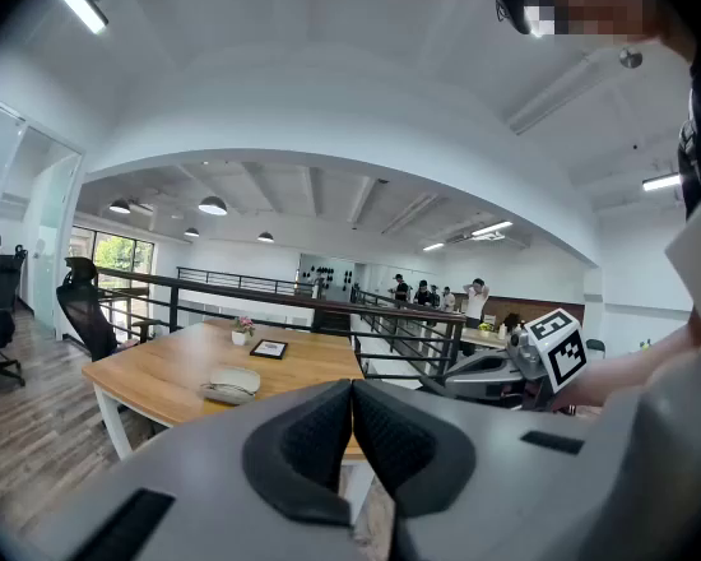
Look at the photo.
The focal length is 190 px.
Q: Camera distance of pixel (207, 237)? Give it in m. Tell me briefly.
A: That's 5.57 meters.
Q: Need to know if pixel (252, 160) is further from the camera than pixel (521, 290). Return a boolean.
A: false
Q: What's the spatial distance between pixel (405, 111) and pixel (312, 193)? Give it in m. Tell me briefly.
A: Just about 3.79 meters.
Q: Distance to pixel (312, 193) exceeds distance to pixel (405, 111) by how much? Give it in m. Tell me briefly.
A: Approximately 3.39 meters.
